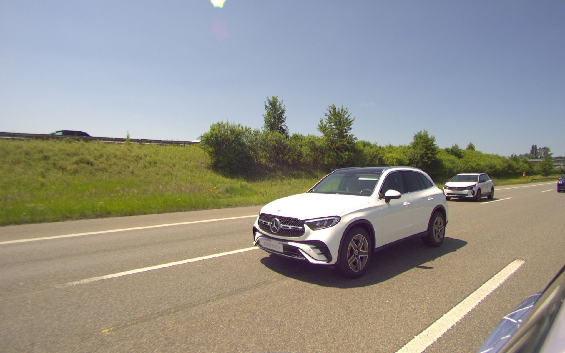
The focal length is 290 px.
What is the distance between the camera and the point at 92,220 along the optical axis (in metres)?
9.50

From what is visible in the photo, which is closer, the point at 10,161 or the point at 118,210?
the point at 118,210

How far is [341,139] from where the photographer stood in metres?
32.7

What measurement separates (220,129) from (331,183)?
63.5 ft

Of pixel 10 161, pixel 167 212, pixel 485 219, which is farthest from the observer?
pixel 10 161

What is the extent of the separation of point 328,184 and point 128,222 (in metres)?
6.49

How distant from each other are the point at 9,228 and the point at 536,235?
13.6m

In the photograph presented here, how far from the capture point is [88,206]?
34.9 ft

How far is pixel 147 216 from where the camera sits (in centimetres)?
1046

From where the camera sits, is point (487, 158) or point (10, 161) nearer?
point (10, 161)

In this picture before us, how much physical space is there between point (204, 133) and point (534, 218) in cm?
2091

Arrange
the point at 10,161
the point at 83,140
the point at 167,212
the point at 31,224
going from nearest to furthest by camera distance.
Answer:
the point at 31,224 → the point at 167,212 → the point at 10,161 → the point at 83,140

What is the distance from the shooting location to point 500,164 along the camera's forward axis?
7161 cm

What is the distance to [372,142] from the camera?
40342 millimetres

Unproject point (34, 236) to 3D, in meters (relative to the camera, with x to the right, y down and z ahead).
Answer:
(-5.81, 1.46, 6.94)

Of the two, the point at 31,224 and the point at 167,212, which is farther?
the point at 167,212

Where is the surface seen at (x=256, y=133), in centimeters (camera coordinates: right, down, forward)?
(-204, -354, 2689)

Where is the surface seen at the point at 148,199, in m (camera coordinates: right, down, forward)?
(-5.87, 1.12, 13.19)

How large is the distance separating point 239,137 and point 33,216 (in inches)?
671

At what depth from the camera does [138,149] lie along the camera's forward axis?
22.6 meters

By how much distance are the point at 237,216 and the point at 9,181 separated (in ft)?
39.1

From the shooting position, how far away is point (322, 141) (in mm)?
31134

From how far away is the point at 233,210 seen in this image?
40.0 feet
